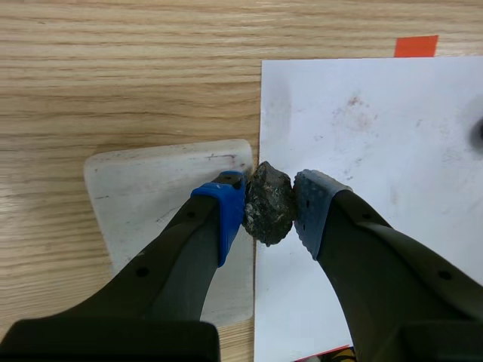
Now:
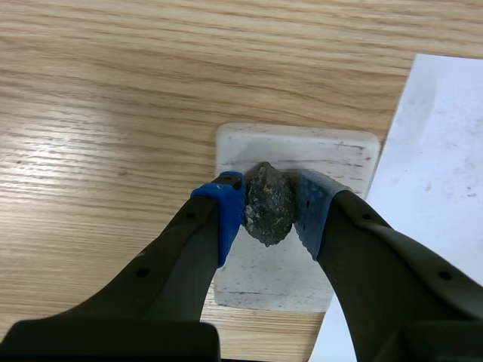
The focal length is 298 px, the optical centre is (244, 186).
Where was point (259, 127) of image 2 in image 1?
[129, 153]
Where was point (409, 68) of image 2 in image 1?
[260, 74]
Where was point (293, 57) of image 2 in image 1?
[144, 79]
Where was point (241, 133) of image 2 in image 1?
[108, 163]
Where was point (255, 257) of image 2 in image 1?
hidden
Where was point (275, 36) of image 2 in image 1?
[119, 61]
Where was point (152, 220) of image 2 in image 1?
[42, 271]
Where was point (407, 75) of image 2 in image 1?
[260, 81]
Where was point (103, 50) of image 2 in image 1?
out of view
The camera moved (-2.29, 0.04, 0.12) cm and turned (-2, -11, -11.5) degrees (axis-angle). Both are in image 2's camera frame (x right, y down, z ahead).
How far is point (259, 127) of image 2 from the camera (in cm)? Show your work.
Same point in image 1: (129, 153)
Lens distortion: small
Corrected for the turn = (129, 153) rotated by (2, 11, 11.5) degrees = (199, 129)
Disparity in x = 199 − 259 = -60 px
Pixels from centre = 199 − 244 = -45 px
Depth = (focal length × move right − pixels from centre × move ahead) / disparity = (298 × (-2.29) − (-45) × 0.12) / (-60) = (-682.42 − (-5.4)) / (-60) = -677.02 / (-60) = 11.3 cm
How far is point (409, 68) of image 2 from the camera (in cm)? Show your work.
Same point in image 1: (260, 74)
Lens distortion: small
Corrected for the turn = (260, 74) rotated by (2, 11, 11.5) degrees = (344, 69)
Disparity in x = 344 − 409 = -65 px
Pixels from centre = 344 − 244 = 100 px
Depth = (focal length × move right − pixels from centre × move ahead) / disparity = (298 × (-2.29) − 100 × 0.12) / (-65) = (-682.42 − 12) / (-65) = -694.42 / (-65) = 10.7 cm
